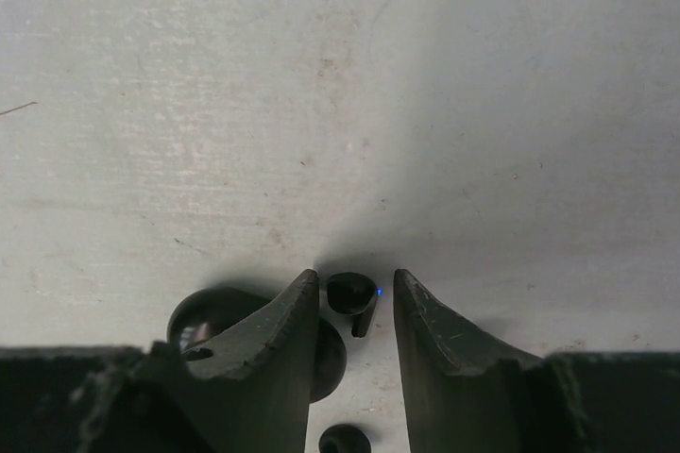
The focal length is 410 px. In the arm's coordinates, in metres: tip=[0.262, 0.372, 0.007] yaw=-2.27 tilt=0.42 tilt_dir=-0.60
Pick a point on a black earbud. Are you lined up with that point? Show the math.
Black earbud: at (350, 295)
Spot straight below the gripper: (353, 275)
Gap right in the image ≈ -0.001 m
Gap up in the image ≈ -0.005 m
Image right, in the arm's axes = (cos(yaw), sin(yaw)) = (cos(-2.27), sin(-2.27)) = (-0.644, -0.765)
Image up, in the arm's axes = (-sin(yaw), cos(yaw)) = (0.765, -0.644)
Move = gap right × image right + gap up × image up = -0.001 × (-0.644, -0.765) + (-0.005) × (0.765, -0.644) = (-0.003, 0.004) m
Goal = tip + move = (0.262, 0.372) + (-0.003, 0.004) = (0.259, 0.376) m
Length of the move = √((-0.003)² + 0.004²) = 0.005 m
Lined up (within 0.02 m)? 0.005 < 0.02, so yes
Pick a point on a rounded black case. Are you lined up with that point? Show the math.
Rounded black case: at (207, 316)
Spot straight below the gripper: (353, 275)
Gap right in the image ≈ -0.050 m
Gap up in the image ≈ -0.006 m
Image right, in the arm's axes = (cos(yaw), sin(yaw)) = (cos(-2.27), sin(-2.27)) = (-0.644, -0.765)
Image up, in the arm's axes = (-sin(yaw), cos(yaw)) = (0.765, -0.644)
Move = gap right × image right + gap up × image up = -0.050 × (-0.644, -0.765) + (-0.006) × (0.765, -0.644) = (0.028, 0.042) m
Goal = tip + move = (0.262, 0.372) + (0.028, 0.042) = (0.290, 0.414) m
Length of the move = √(0.028² + 0.042²) = 0.050 m
Lined up (within 0.02 m)? 0.050 ≥ 0.02, so no
